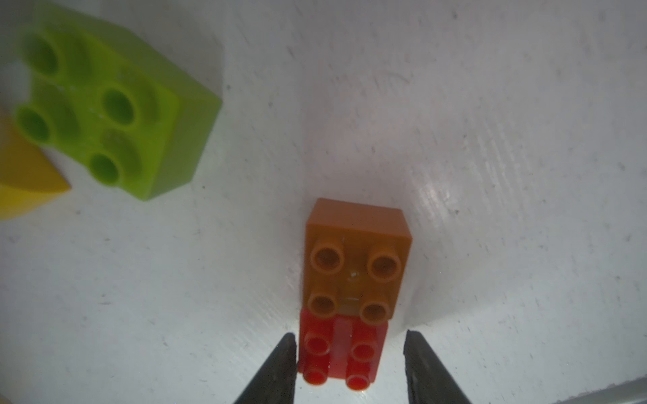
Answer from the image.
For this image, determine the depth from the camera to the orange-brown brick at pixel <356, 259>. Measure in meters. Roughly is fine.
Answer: 0.07 m.
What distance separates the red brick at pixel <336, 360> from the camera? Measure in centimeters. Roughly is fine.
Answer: 9 cm.
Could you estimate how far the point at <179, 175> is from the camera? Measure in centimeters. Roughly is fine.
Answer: 7 cm.
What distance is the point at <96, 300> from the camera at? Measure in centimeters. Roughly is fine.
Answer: 11 cm.
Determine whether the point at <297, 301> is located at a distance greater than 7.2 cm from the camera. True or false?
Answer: True.
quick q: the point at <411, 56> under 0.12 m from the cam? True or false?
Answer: True.
